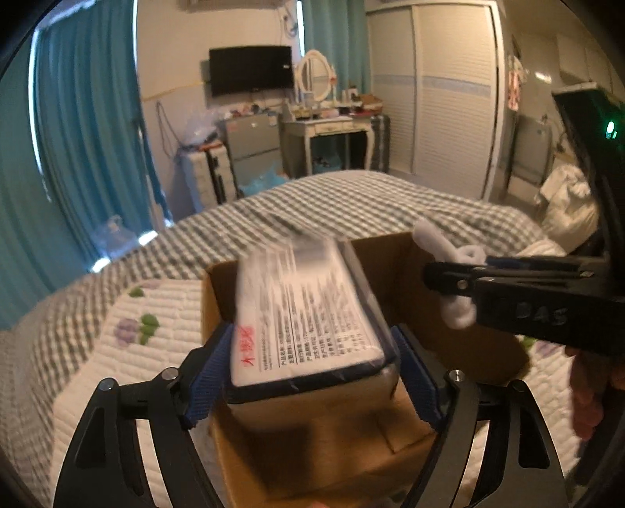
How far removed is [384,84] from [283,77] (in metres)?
1.114

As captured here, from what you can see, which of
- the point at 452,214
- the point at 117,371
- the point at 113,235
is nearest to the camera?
the point at 117,371

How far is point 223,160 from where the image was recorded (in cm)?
143.8

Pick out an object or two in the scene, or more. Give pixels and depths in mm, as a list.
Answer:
- blurred tissue pack (305, 309): 111 mm
- quilted bedspread (129, 351): 215 mm
- cardboard box (394, 273): 270 mm

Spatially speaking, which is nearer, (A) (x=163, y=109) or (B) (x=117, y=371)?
(B) (x=117, y=371)

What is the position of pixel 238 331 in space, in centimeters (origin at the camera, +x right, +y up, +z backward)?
(-3.3, -3.2, -10.5)

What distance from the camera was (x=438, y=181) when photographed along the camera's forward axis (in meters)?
2.017

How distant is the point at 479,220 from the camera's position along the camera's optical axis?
0.347 meters

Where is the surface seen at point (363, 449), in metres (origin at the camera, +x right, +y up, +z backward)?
(0.048, -0.168, -0.167)

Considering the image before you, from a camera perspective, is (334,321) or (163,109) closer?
(334,321)

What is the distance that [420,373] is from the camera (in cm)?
7.5

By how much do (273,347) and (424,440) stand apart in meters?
0.190

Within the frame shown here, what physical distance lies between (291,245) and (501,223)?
383 mm

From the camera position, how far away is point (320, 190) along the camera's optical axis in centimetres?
52.7

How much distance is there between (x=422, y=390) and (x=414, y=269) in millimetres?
201

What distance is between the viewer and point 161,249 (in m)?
0.362

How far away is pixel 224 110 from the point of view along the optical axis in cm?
154.3

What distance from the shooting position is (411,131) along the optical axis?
200.4cm
